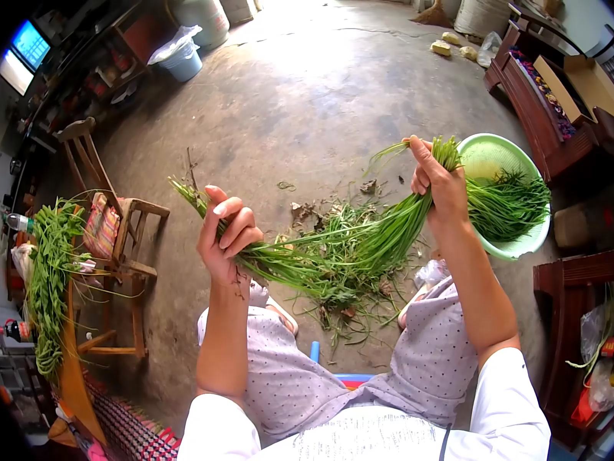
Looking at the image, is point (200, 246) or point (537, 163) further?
point (537, 163)

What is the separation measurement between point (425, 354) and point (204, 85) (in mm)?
1661

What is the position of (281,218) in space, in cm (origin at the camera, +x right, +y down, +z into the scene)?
(-9.6, -4.6, 90.6)

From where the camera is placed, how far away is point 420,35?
1015 mm

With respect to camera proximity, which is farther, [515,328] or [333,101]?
[333,101]

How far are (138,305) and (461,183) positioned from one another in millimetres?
1297

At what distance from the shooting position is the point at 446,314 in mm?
350

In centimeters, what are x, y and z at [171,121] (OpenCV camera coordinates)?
(-83.1, -65.6, 115.1)

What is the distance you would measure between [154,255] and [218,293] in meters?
0.937

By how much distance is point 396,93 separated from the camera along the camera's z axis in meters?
0.942

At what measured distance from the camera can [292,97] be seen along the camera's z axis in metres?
1.026

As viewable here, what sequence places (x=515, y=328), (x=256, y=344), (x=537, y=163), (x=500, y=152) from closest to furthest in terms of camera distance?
(x=515, y=328)
(x=256, y=344)
(x=500, y=152)
(x=537, y=163)

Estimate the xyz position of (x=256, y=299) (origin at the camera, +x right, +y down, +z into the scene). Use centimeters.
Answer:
(-13.4, 17.9, 59.1)

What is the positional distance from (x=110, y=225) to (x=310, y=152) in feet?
3.037

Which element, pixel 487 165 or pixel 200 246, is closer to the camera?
pixel 200 246

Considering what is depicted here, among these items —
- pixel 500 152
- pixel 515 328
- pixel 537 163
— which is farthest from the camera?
pixel 537 163

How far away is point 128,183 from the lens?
43.90 inches

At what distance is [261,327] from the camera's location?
42.5 centimetres

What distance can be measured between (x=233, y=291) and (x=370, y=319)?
0.625 metres

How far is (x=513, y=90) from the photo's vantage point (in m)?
0.656

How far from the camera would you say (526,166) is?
1.383 feet

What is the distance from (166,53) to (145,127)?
51.5 cm

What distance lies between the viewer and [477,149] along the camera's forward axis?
0.490 metres
